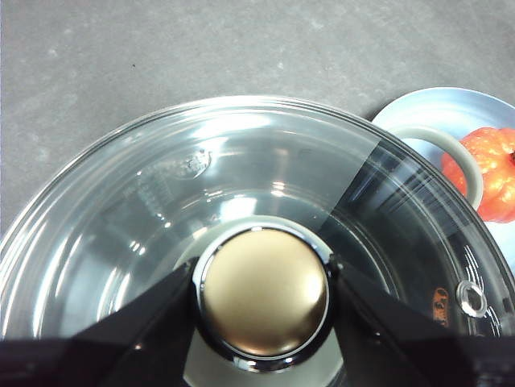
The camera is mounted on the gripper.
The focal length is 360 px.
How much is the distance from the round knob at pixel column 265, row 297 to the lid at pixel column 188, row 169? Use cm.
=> Roughly 12.1 cm.
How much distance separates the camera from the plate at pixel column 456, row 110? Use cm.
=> Roughly 37.3 cm.
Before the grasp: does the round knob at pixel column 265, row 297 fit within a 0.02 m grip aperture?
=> No.
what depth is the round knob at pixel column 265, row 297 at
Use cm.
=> Roughly 10.3 cm.
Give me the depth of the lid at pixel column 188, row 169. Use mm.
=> Roughly 207 mm.
